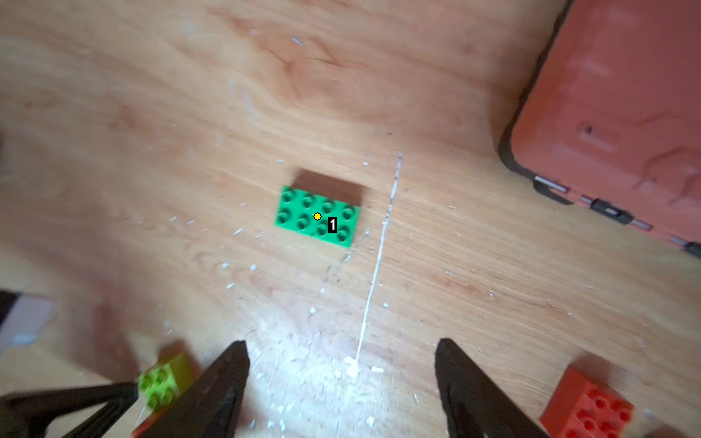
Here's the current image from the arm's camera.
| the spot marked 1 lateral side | left |
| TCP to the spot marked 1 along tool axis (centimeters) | 10.8 |
